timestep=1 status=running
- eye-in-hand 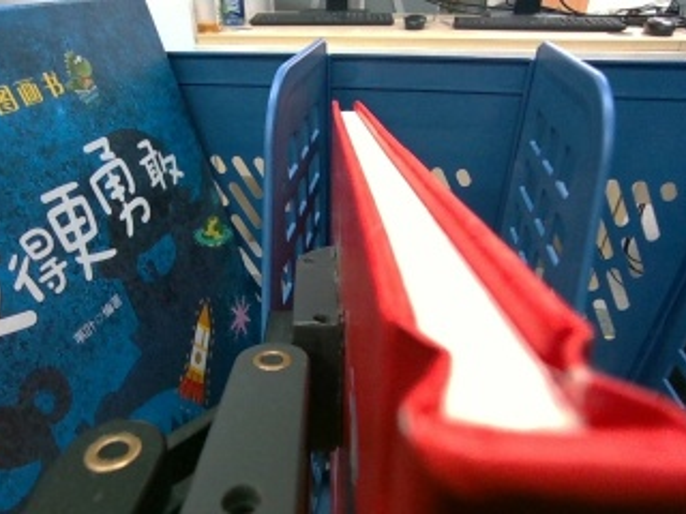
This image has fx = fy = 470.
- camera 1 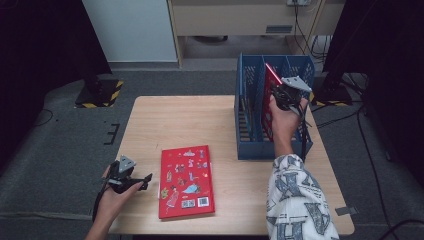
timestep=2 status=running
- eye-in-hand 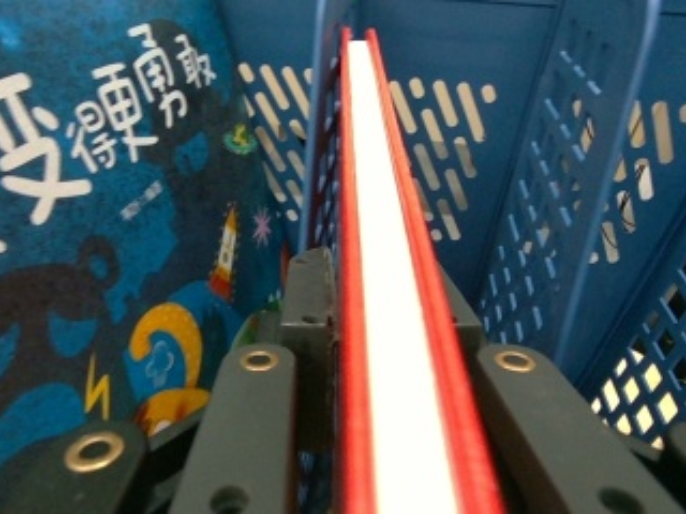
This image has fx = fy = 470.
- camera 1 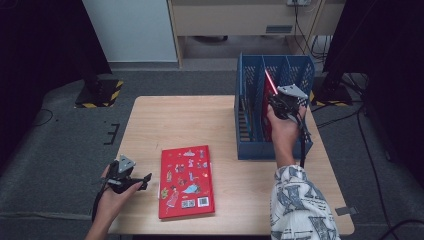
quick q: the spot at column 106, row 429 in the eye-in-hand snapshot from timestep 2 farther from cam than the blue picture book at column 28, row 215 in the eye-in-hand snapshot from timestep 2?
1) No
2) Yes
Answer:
1) No
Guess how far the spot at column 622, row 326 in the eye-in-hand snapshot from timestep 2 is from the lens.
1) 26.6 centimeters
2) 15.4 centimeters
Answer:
1) 26.6 centimeters
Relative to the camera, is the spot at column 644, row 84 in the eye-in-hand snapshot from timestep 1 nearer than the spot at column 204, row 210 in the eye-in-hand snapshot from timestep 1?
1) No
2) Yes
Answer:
2) Yes
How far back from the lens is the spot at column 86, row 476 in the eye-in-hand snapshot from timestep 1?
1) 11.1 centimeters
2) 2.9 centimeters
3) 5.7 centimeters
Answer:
3) 5.7 centimeters
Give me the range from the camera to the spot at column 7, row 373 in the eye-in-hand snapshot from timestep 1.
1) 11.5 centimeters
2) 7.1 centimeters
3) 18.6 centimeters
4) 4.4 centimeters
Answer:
1) 11.5 centimeters
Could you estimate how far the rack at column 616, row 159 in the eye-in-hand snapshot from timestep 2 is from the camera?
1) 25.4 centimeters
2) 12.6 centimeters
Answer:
2) 12.6 centimeters
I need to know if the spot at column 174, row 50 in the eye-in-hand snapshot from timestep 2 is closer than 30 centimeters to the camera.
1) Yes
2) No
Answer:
1) Yes
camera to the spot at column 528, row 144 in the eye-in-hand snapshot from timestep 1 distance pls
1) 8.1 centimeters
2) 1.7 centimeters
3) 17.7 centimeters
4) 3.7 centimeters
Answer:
3) 17.7 centimeters
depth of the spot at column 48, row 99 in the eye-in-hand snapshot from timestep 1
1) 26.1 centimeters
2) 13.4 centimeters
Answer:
2) 13.4 centimeters
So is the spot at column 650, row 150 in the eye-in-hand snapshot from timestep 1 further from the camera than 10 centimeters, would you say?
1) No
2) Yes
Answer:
2) Yes
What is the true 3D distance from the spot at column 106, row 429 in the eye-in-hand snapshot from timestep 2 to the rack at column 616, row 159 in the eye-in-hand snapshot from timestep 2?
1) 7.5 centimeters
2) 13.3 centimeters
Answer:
2) 13.3 centimeters
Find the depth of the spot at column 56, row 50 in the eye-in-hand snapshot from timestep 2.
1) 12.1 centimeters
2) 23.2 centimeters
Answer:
1) 12.1 centimeters
